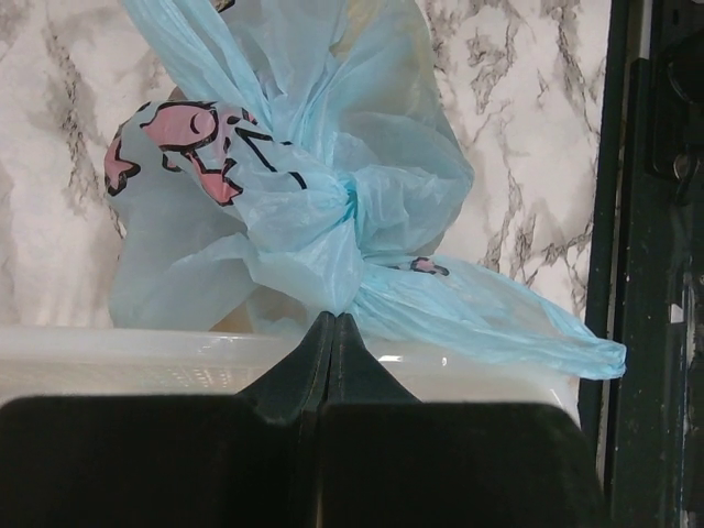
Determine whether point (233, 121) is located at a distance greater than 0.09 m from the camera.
yes

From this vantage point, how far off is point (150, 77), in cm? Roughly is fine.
29 cm

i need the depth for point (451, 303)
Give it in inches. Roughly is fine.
7 in

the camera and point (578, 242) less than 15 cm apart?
no

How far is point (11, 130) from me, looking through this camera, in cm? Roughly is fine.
27 cm

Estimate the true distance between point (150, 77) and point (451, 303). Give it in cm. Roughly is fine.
26 cm

